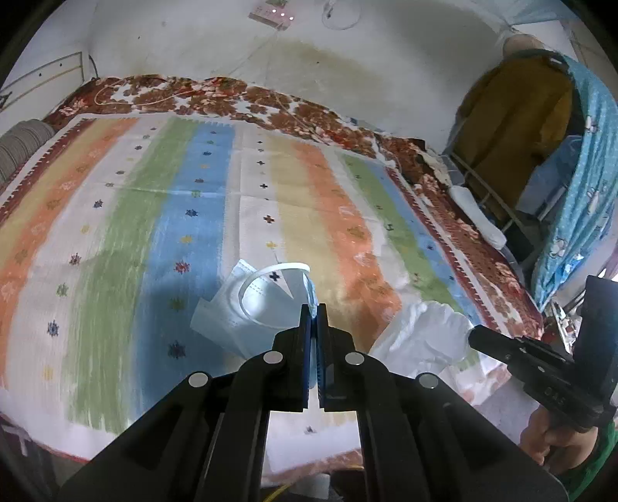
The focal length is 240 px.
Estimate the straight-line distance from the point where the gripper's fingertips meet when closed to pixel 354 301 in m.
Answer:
0.260

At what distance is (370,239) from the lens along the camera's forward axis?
51.8cm

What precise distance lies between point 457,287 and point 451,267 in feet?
0.280

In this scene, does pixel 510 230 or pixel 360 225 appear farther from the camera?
pixel 510 230

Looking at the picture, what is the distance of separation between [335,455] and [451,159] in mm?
1501

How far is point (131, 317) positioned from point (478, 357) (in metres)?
0.623

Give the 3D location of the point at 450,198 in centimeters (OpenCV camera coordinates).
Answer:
(68.1, -28.2, 100.7)

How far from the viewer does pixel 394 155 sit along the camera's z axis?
40.14 inches

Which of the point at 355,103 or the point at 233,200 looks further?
the point at 355,103

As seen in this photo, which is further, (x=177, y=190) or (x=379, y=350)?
(x=177, y=190)

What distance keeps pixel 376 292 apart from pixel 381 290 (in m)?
0.018

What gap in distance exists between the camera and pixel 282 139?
2.346 feet

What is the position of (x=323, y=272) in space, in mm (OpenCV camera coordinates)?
(17, 28, 394)

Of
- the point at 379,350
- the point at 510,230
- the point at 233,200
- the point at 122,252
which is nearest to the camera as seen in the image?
the point at 379,350

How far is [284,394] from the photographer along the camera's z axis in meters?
0.065

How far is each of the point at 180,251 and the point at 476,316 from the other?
0.655 metres

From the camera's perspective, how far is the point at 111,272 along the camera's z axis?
238mm

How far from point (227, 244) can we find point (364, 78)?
1.046 m

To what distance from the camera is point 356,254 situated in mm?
466

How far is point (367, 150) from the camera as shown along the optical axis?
3.082 ft

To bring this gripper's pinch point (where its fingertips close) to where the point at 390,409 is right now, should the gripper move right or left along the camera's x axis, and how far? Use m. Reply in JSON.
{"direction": "right", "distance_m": 0.022}

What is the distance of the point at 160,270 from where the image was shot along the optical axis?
0.278 meters

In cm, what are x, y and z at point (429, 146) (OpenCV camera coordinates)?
(69.5, -64.9, 118.6)

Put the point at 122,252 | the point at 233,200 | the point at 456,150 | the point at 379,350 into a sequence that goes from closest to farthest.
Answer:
the point at 379,350
the point at 122,252
the point at 233,200
the point at 456,150

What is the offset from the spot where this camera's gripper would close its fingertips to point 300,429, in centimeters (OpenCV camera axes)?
(-1.4, 16.2, 8.4)

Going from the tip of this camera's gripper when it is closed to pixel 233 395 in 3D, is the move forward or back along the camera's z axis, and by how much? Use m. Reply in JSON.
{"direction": "back", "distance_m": 0.071}

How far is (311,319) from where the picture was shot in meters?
0.112
